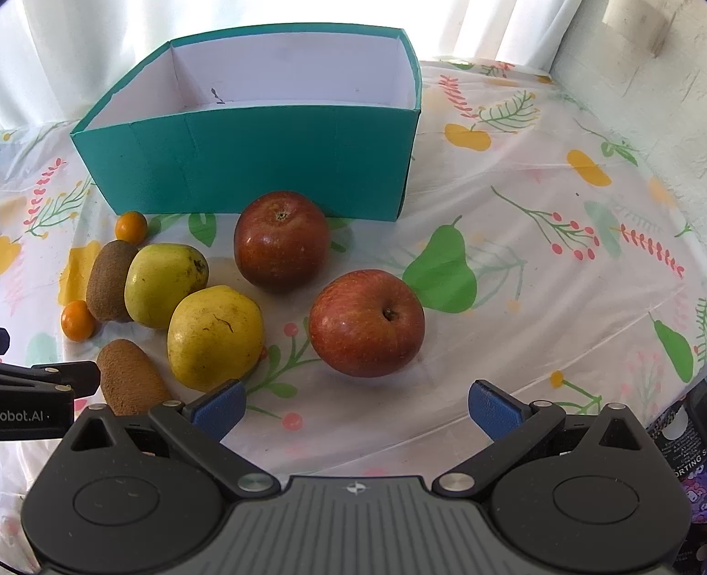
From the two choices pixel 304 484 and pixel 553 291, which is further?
pixel 553 291

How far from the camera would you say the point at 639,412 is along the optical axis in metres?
0.206

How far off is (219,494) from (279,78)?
0.433 m

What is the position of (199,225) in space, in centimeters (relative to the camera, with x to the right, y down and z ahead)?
(-13.5, -5.5, 27.6)

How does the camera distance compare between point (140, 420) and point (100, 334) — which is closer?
point (140, 420)

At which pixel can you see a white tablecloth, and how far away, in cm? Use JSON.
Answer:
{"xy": [557, 277], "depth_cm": 26.9}

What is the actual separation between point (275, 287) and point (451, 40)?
0.513m

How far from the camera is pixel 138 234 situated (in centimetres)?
25.3

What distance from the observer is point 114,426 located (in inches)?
2.52

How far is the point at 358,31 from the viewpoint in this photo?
30.3 cm

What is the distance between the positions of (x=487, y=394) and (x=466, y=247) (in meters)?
0.185

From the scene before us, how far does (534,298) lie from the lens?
0.840ft

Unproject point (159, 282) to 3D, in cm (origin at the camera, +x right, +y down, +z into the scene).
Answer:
(-12.1, -0.4, 18.8)

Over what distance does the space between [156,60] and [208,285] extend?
293 mm

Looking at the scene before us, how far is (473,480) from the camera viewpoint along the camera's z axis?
55 mm

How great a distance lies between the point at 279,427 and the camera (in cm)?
19.8

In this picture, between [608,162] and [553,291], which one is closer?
[553,291]

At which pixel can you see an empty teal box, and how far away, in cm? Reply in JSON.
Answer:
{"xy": [255, 158], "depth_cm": 23.0}

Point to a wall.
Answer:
[649, 62]

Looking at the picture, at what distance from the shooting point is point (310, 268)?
0.730 feet
